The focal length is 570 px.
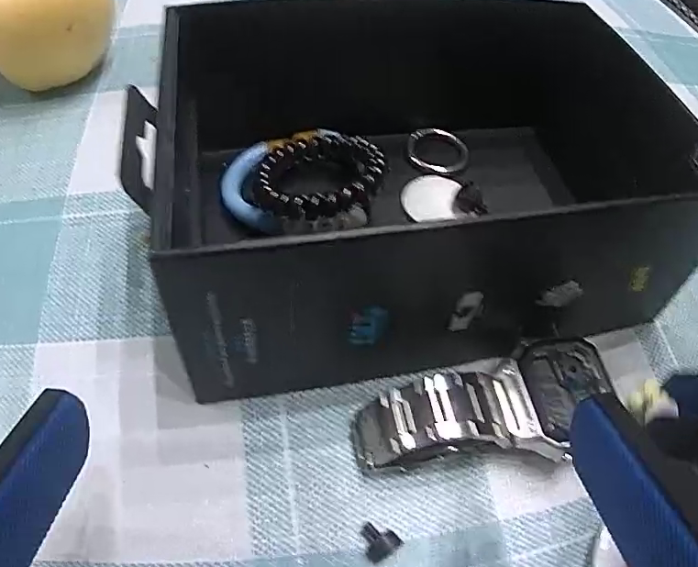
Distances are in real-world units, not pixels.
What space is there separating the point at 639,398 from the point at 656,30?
0.330 m

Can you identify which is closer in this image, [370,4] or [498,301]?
[498,301]

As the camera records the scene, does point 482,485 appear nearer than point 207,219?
Yes

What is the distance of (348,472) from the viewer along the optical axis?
0.519ft

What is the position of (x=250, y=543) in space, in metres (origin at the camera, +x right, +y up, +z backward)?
(-0.026, -0.072, -0.143)

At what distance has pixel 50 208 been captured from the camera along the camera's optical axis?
8.22 inches

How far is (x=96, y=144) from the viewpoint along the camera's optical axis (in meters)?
0.233

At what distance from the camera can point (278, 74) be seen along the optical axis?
20.5 cm

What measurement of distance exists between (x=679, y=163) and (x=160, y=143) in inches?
6.55

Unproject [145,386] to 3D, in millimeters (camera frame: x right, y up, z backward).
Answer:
(-64, -33, -168)

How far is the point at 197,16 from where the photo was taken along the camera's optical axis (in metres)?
0.177

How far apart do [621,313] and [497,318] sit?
5.6 centimetres

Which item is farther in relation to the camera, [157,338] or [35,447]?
[157,338]

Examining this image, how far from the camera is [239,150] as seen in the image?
230 millimetres

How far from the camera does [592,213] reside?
0.427 ft

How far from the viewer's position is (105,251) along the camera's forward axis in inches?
7.79

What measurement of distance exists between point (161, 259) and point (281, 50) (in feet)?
0.394

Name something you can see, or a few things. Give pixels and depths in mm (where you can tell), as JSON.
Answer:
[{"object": "tiny black stud", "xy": [380, 540], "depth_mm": 142}, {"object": "black bead bracelet", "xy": [323, 176]}, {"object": "small white round disc", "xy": [430, 199], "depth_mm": 219}, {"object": "light blue bangle", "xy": [235, 189]}, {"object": "black cardboard box", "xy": [419, 295], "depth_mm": 141}, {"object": "yellow apple", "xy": [45, 18], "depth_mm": 211}]
